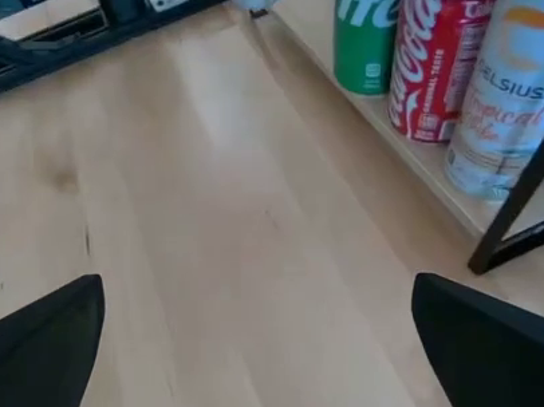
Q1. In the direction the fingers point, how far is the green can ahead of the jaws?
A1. 25.1 cm

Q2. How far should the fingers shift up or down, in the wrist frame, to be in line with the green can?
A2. Up by 6.7 cm

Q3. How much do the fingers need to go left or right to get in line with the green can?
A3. Right by 9.8 cm

